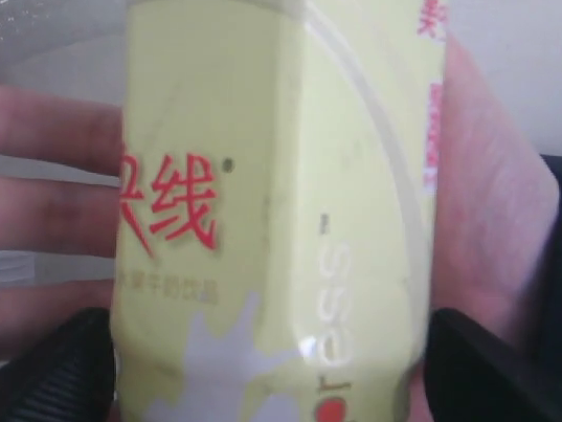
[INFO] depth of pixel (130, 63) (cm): 8.6
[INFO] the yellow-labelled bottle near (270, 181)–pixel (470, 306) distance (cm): 7.5
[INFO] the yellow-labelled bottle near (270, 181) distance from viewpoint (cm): 7.7
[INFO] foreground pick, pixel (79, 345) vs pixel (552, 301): pixel (79, 345)
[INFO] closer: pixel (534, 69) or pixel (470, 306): pixel (470, 306)
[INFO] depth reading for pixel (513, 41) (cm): 21.4
